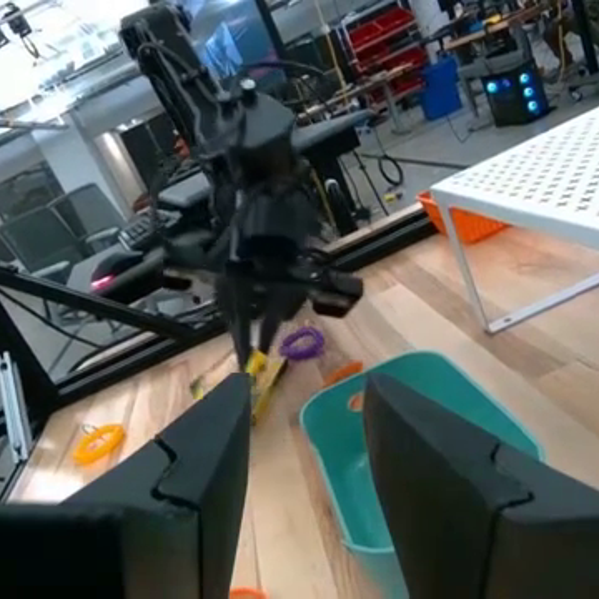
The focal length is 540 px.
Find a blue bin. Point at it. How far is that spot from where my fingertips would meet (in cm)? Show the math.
Where the fingertips would meet: pixel (310, 396), depth ≈ 10.9 cm
Blue bin: pixel (443, 102), depth ≈ 496.8 cm
Ahead = object depth − fingertip depth = 496.8 − 10.9 = 485.9 cm
Right of the fingertips ≈ 169.8 cm
Down from the fingertips ≈ -187.8 cm
Total distance = √(ahead² + right² + down²) = √(485.9² + 169.8² + (-187.8)²) = 547.9 cm
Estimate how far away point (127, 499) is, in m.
0.060
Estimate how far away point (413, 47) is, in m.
4.862
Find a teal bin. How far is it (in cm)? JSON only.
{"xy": [420, 368], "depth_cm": 36.0}
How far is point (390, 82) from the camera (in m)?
4.993
